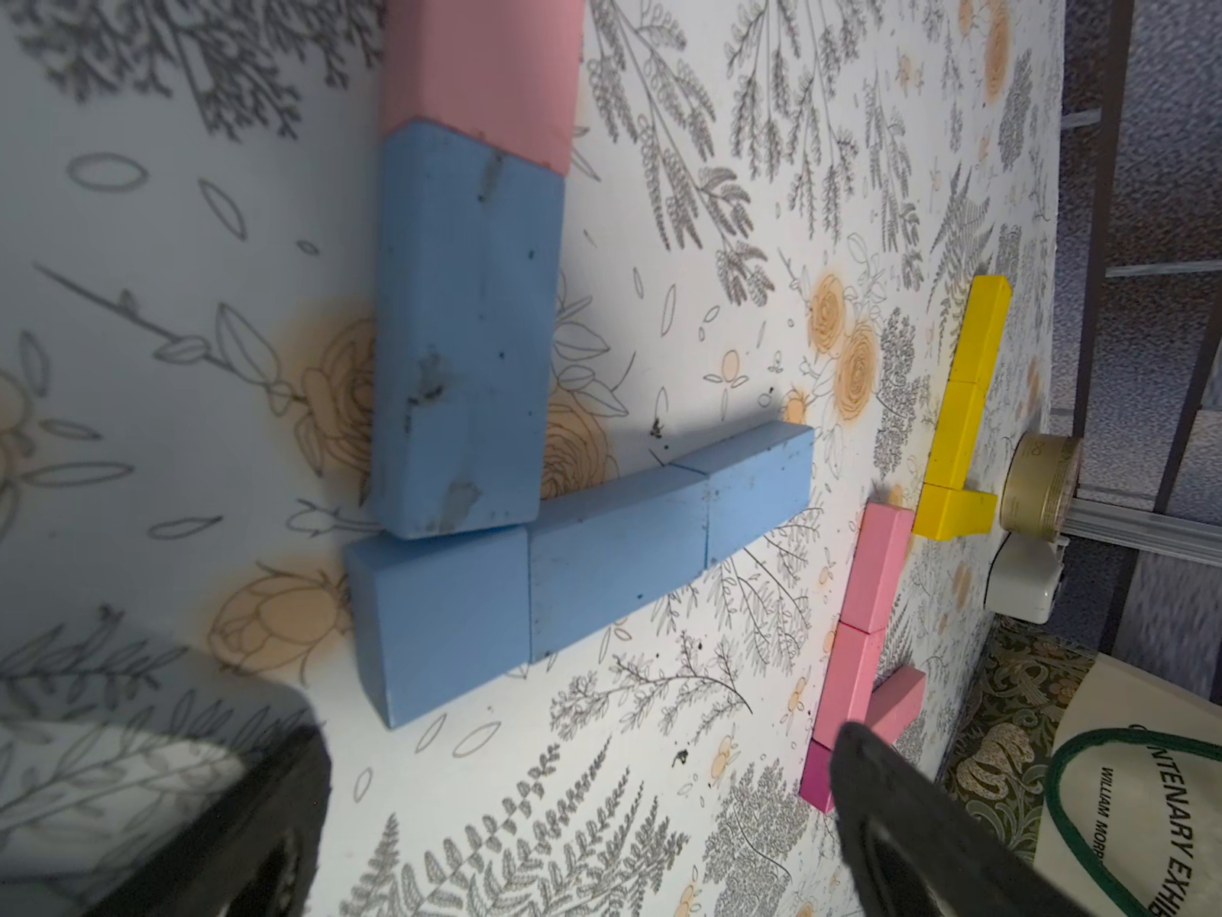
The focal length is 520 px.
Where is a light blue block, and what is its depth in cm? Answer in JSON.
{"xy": [470, 205], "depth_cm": 8.1}
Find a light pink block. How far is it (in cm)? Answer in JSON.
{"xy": [883, 539], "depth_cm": 25.4}
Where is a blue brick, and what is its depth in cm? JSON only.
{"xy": [619, 539], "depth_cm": 12.0}
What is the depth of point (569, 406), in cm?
12.2
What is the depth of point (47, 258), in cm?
6.3
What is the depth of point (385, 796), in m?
0.108
